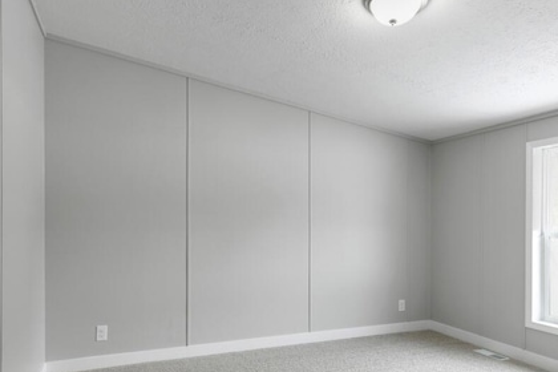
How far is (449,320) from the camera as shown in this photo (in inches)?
187

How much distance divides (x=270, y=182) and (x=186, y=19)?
184 centimetres

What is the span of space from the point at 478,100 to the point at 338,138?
147cm

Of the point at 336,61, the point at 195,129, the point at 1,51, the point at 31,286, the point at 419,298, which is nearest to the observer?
the point at 1,51

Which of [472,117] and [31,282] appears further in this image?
[472,117]

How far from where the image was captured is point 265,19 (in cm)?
279

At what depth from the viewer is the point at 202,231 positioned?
3883 millimetres

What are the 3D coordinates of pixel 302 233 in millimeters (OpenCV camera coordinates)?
(245, 515, 4384)

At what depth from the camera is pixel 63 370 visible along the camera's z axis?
3.22m

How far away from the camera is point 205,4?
2694 mm

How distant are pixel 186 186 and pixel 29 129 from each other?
1.40m

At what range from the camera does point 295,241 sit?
434 centimetres

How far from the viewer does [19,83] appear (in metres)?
2.55

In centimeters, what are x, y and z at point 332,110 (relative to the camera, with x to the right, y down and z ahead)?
(57, -80, 453)

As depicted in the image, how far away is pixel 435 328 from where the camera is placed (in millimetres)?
4925

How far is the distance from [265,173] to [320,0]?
2014 millimetres

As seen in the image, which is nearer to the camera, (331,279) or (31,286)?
(31,286)

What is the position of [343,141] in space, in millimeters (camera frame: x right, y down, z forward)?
(722, -490, 4724)

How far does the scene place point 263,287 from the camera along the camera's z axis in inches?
162

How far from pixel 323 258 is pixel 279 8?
8.81 feet

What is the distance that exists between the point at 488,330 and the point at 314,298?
1.82 m

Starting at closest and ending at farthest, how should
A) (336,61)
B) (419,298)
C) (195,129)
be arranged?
(336,61), (195,129), (419,298)

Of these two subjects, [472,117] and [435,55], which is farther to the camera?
[472,117]
